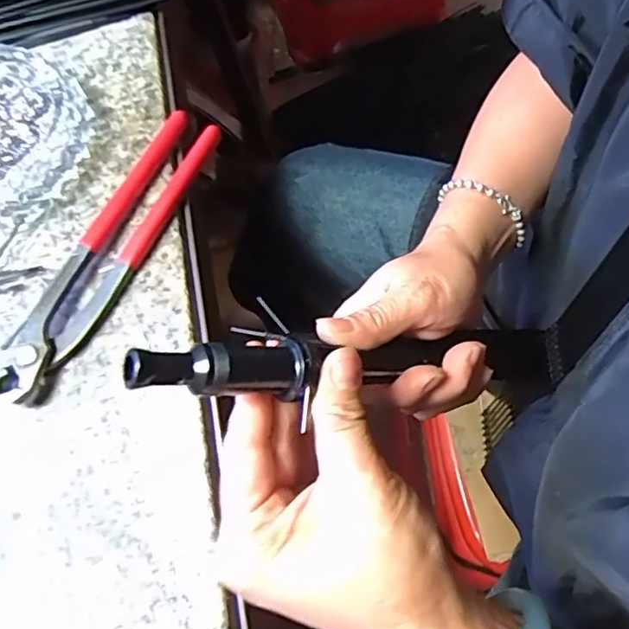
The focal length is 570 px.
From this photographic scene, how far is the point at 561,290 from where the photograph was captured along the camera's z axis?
0.353 m

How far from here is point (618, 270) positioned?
10.95 inches

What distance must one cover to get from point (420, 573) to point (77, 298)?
0.264 meters

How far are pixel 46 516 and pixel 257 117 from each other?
1118 mm

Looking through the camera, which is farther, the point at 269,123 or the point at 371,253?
the point at 269,123

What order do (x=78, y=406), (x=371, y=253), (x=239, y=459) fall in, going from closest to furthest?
(x=239, y=459) < (x=78, y=406) < (x=371, y=253)

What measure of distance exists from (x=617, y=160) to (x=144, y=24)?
350mm

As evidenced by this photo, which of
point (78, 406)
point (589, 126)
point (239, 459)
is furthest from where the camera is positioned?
point (78, 406)

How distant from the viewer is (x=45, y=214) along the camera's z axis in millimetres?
388

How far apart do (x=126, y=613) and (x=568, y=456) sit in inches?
8.94

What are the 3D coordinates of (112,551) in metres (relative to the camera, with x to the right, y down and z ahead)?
(-0.099, 0.120, 0.311)

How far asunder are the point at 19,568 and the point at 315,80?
4.069 ft

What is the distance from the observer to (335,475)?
0.208m

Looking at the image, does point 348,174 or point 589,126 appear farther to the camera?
point 348,174

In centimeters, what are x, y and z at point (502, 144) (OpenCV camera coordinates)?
(11.7, -10.5, 33.4)

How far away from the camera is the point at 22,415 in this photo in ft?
1.124

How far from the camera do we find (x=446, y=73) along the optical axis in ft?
4.214

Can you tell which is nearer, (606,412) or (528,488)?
(606,412)

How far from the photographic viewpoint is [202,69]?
1166 mm

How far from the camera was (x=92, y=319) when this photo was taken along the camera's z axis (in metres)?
0.348

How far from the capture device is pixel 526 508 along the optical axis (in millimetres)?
360

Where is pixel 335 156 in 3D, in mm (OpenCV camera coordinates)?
(24, -150, 534)

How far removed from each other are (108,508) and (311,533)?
0.527ft
